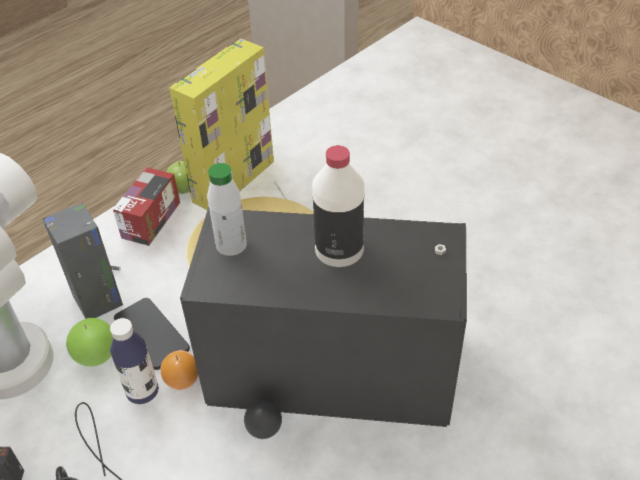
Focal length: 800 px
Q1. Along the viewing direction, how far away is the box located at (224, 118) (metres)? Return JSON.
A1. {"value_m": 1.43}

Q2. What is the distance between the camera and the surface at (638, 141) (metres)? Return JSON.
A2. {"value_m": 1.64}

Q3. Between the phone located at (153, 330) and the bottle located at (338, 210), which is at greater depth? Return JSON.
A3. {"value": "phone"}

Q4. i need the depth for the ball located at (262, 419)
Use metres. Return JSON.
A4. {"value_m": 1.15}

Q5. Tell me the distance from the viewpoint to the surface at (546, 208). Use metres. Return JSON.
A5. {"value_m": 1.51}

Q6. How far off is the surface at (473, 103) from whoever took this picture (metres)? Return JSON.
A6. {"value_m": 1.75}

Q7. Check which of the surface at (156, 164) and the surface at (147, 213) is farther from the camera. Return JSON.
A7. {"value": "surface at (156, 164)"}

